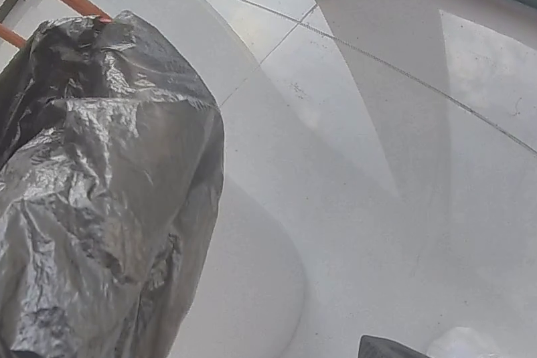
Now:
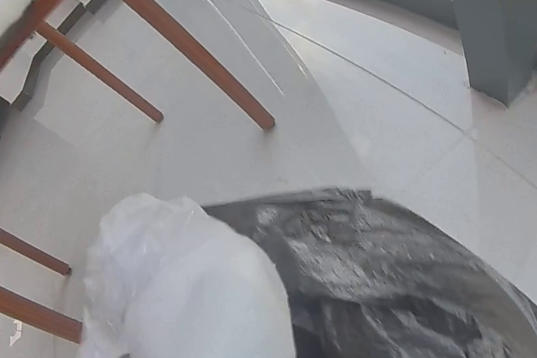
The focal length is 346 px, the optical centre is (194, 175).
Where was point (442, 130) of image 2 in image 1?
[279, 24]
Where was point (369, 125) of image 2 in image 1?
[222, 36]
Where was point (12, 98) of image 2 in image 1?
out of view
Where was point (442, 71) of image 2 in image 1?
out of view
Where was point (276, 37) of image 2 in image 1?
out of view
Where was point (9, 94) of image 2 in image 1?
out of view
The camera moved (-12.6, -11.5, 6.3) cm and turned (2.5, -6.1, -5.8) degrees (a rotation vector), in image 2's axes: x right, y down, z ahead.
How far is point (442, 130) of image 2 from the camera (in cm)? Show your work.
Match in image 1: (279, 24)
Lens distortion: too large to triangulate
Depth by eye ≈ 37.2 cm
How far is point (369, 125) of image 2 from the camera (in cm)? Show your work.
Match in image 1: (222, 36)
Lens distortion: too large to triangulate
Depth by eye ≈ 45.0 cm
